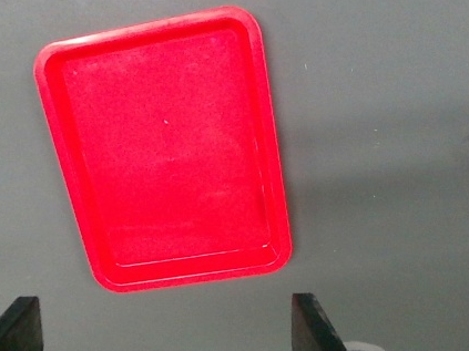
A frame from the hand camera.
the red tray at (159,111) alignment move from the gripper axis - left: 34 millimeters and up: 91 millimeters
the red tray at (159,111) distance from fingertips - 383 millimeters
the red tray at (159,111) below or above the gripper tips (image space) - above
